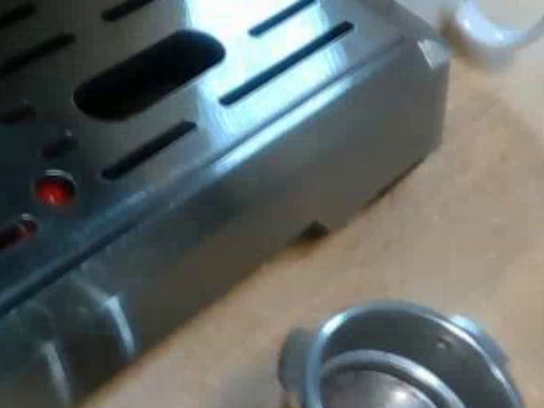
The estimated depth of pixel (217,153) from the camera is 12.0 in.
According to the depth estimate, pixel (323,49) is 13.7 in from the camera.
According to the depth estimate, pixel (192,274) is 11.6 in from the camera.
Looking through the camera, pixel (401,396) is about 10.8 in away.
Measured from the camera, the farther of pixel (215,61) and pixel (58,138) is pixel (215,61).
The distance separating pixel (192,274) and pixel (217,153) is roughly 1.4 in.
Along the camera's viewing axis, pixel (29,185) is 11.0 in out.
